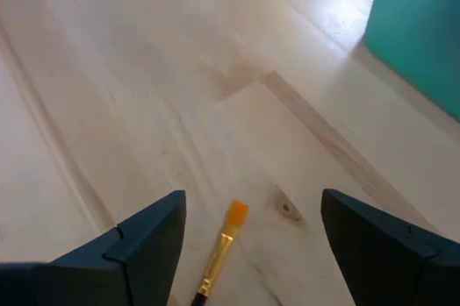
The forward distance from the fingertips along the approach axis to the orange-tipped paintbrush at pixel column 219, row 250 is 0.6 cm.
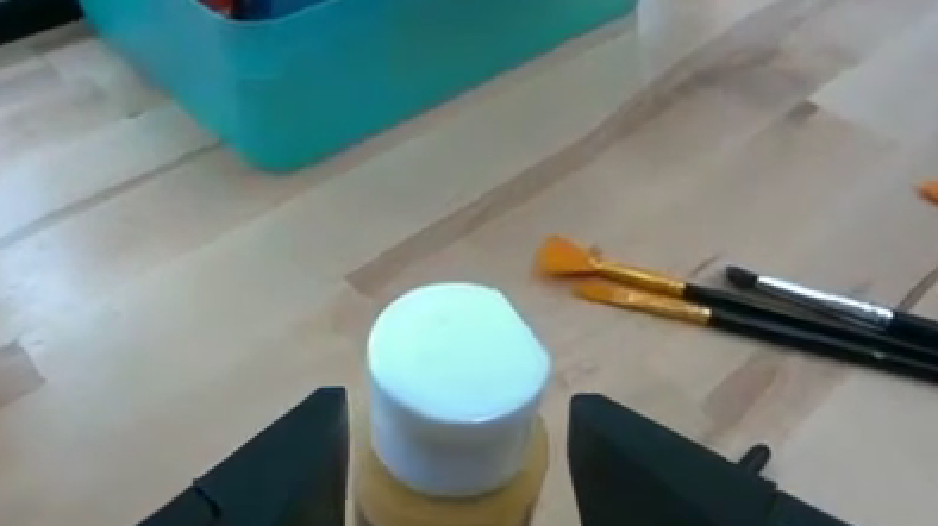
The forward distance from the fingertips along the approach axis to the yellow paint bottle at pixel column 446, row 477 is 1.1 cm.
